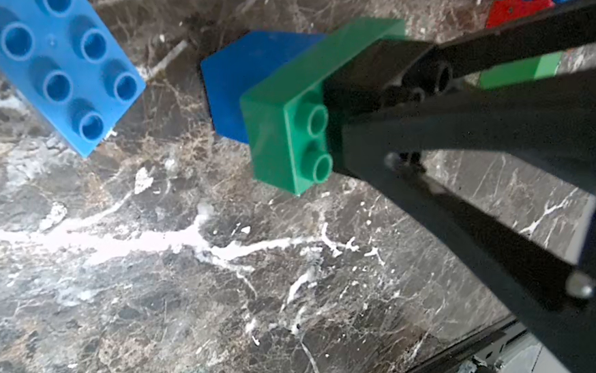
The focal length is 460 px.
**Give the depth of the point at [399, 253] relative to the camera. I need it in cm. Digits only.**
37.3

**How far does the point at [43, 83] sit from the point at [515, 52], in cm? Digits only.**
13.5

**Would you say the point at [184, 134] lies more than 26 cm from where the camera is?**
No.

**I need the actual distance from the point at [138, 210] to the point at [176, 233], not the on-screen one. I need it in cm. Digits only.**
2.5

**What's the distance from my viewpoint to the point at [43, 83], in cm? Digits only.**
11.5

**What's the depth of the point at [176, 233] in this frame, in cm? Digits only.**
20.1

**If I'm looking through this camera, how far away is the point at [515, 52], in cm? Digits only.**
15.5

